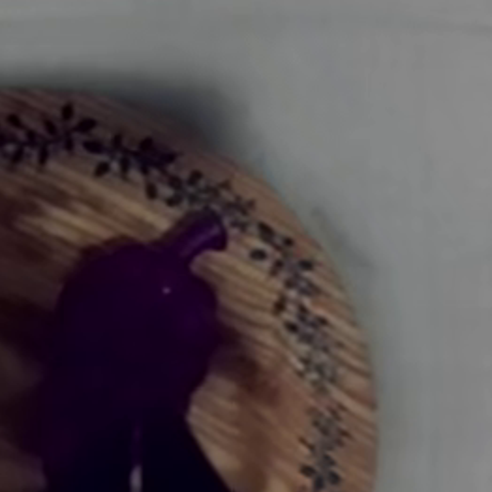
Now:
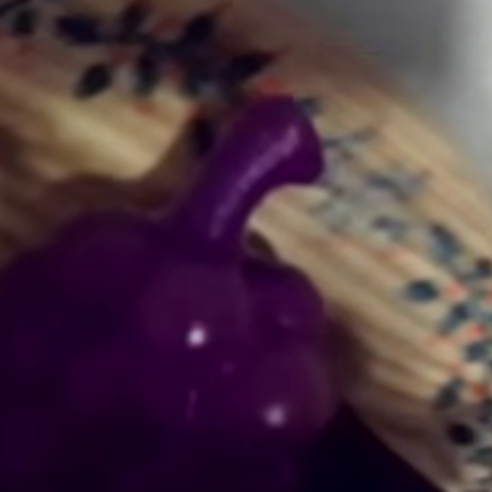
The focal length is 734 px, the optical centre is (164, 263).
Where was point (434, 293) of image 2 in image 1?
[264, 256]
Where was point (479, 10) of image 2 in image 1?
[284, 121]
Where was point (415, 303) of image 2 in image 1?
[255, 261]
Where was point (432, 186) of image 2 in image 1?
[258, 206]
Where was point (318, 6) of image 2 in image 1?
[203, 128]
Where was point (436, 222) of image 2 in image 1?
[261, 222]
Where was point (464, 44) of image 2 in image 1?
[277, 138]
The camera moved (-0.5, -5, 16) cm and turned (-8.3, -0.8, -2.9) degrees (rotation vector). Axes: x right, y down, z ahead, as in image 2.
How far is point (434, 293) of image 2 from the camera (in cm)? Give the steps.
In image 1: (264, 256)
Lens distortion: too large to triangulate
Estimated depth ≈ 13.4 cm
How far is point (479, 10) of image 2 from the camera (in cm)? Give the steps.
In image 1: (284, 121)
Lens distortion: too large to triangulate
Estimated depth ≈ 13.6 cm
